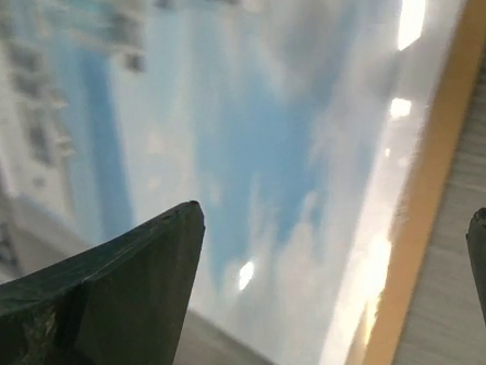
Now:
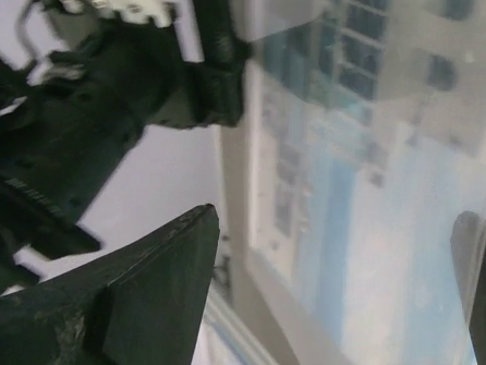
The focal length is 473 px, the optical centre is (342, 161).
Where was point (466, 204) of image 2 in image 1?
[241, 67]
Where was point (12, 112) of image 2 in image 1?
moved
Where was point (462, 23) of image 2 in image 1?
out of view
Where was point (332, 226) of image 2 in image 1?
[99, 137]
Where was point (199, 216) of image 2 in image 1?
on the gripper
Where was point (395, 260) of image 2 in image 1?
[178, 159]
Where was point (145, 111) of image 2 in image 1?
moved
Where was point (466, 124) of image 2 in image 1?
out of view
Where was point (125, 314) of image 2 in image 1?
on the gripper
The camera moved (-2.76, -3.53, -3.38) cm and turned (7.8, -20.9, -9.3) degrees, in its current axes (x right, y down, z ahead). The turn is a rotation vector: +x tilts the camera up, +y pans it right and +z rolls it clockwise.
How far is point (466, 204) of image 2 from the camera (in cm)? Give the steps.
Same point in image 1: (241, 67)
Lens distortion: small
Without the rotation = (241, 67) rotated by (-7.8, 20.9, 9.3) degrees = (426, 133)
Shift in y = 133 - 204 = -71 px
Pixels from centre = 133 - 161 = -28 px
Depth = (focal length * move down - pixels from centre * move ahead) / shift = (473 * (-3.53) - (-28) * (-3.38)) / (-71) = (-1669.69 - 94.64) / (-71) = -1764.33 / (-71) = 24.8 cm
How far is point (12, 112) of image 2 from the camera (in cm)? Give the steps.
Same point in image 1: it moved, so can't triangulate
Depth: about 21.2 cm
